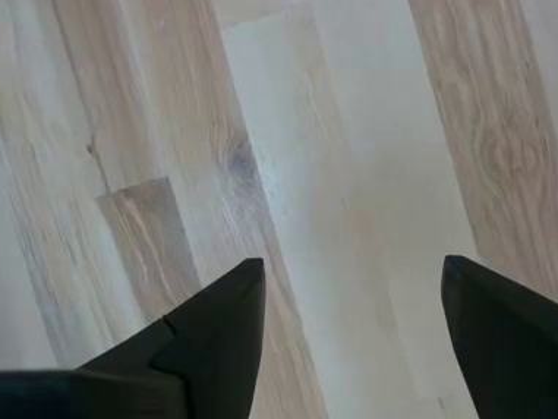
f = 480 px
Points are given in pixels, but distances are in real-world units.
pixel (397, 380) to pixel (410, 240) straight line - 0.066 meters
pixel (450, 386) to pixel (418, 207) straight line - 0.085 meters
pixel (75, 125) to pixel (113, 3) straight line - 0.062 meters
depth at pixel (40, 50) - 0.240 meters
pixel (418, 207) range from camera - 0.213 meters
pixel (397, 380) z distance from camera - 0.221 meters
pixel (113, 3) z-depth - 0.231 meters
